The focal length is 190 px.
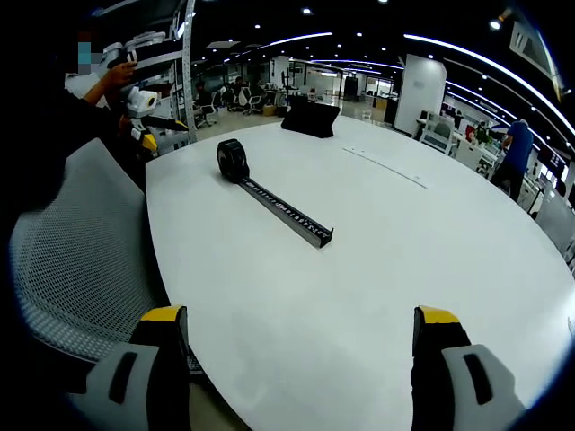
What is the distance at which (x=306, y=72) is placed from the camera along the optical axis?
4.88 metres

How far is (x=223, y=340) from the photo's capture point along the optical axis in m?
0.16

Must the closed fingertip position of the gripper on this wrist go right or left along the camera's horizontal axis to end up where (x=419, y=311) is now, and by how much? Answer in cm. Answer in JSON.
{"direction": "right", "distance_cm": 7.2}

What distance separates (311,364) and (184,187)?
0.42m

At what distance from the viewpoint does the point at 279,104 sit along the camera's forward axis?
449.9cm

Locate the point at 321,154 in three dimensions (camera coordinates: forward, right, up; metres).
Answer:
(0.528, 0.077, 0.191)

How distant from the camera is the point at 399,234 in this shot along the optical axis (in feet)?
0.95

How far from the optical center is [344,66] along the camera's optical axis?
483.0 centimetres

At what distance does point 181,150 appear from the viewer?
0.59 metres

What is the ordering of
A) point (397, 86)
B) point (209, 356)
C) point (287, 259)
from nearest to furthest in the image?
point (209, 356) → point (287, 259) → point (397, 86)

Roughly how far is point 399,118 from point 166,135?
567.9 cm

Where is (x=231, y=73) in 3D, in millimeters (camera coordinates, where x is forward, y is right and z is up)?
(4494, -2018, 4708)

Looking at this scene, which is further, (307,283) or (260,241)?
(260,241)

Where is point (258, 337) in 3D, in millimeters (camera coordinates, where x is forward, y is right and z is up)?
(169, -38, -121)

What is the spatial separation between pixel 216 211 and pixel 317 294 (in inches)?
8.77

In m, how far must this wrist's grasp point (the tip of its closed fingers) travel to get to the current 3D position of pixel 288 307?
0.08

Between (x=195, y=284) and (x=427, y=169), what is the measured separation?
727 millimetres

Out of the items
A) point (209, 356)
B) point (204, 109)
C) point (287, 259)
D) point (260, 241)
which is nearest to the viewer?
point (209, 356)

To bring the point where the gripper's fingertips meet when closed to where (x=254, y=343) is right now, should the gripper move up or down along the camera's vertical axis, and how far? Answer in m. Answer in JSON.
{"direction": "down", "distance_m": 0.064}

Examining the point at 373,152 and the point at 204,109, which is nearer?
the point at 373,152

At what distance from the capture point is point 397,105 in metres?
4.30

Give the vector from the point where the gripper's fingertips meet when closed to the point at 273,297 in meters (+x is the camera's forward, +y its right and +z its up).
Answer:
(0.080, -0.028, -0.027)

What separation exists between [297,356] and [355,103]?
665.1 centimetres

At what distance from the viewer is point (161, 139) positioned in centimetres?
92.5

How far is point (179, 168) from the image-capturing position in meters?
0.47

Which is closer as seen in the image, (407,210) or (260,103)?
(407,210)

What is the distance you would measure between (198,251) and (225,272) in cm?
6.1
